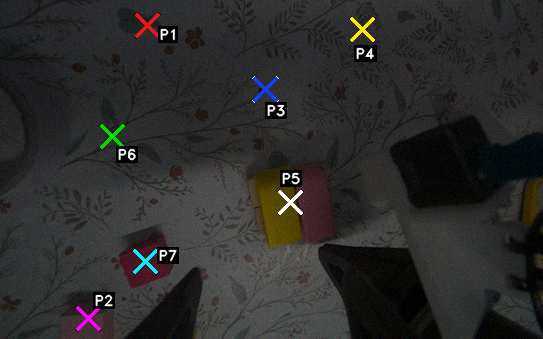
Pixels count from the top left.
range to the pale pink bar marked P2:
6 in.
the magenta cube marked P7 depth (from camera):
6 in.
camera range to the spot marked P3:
7 in.
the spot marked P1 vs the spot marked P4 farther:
The spot marked P4.
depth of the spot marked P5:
6 in.
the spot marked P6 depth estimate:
6 in.
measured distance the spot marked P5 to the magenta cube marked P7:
5 in.
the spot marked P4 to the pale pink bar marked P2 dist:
14 in.
